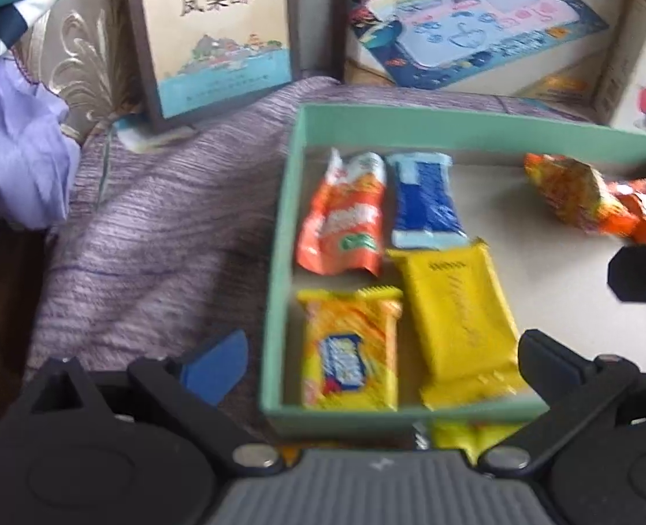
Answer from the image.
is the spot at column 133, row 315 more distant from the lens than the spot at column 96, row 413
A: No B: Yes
B
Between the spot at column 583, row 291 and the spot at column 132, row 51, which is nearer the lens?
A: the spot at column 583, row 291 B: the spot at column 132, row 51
A
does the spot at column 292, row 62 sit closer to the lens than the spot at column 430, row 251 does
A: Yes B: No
B
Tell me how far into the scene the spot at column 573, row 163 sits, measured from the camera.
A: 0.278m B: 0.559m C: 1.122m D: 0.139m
A
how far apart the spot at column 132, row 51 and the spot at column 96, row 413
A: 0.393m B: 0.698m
A
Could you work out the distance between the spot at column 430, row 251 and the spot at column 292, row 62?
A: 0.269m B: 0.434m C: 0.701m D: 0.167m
A
